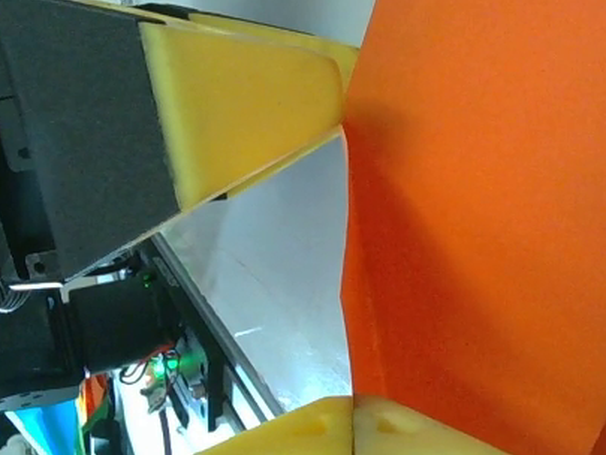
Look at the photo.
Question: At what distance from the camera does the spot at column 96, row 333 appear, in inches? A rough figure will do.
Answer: 16 in.

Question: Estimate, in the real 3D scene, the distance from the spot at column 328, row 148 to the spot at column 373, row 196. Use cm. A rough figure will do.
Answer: 7 cm.

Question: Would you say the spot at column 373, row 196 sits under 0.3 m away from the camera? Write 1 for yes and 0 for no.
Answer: 1

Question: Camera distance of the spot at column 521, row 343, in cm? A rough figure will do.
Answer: 12 cm.

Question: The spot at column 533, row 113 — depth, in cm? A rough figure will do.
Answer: 11 cm.

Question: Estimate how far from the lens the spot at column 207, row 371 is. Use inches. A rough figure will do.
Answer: 14 in.

